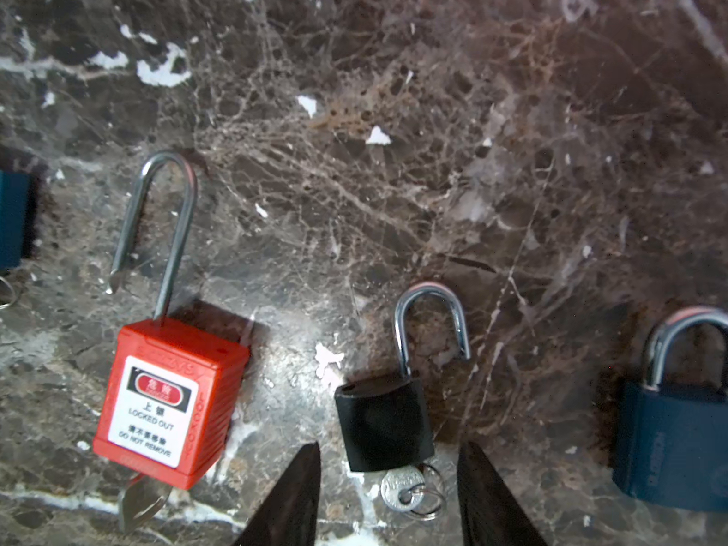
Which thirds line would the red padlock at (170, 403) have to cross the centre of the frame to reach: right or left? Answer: Right.
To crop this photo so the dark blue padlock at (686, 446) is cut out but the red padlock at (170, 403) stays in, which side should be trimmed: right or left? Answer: Right.
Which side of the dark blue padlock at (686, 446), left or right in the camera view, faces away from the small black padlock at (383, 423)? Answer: Right.
